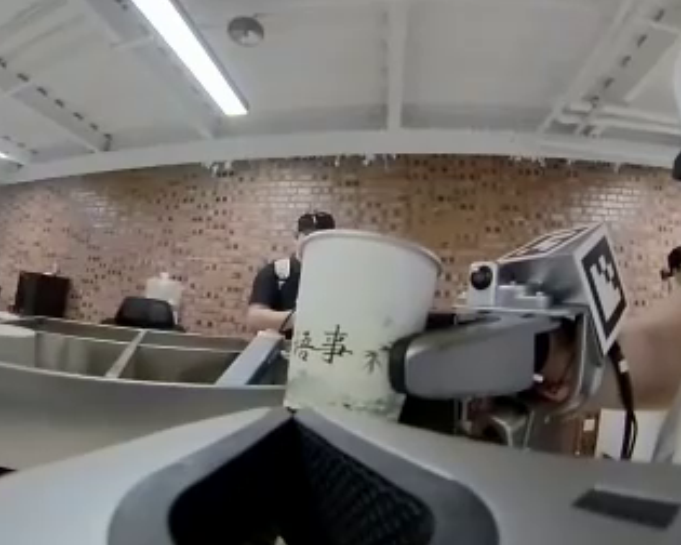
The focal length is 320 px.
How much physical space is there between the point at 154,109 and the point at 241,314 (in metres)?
1.94

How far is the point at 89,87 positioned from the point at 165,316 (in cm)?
207.6

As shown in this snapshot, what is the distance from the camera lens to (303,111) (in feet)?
8.19

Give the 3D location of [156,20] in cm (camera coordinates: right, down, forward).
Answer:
(-80.7, -118.8, 110.8)

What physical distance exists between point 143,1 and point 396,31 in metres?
1.30

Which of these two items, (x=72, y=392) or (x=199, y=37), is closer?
(x=72, y=392)

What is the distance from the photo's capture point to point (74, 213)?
250.2cm

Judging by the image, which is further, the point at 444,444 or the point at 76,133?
the point at 76,133

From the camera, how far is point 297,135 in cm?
250.8

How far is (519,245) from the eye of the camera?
7.424 ft

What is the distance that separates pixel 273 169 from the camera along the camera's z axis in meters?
2.51

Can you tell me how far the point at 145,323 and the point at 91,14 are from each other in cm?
179.3

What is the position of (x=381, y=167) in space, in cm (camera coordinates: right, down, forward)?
(32.8, -79.3, 244.5)

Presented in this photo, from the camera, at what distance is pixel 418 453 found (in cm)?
8.1

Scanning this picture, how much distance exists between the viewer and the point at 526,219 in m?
2.28

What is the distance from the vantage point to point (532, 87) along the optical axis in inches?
81.23

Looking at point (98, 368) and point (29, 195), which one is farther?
point (29, 195)

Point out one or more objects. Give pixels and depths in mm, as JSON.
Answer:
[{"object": "brick wall", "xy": [191, 204], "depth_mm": 2476}]
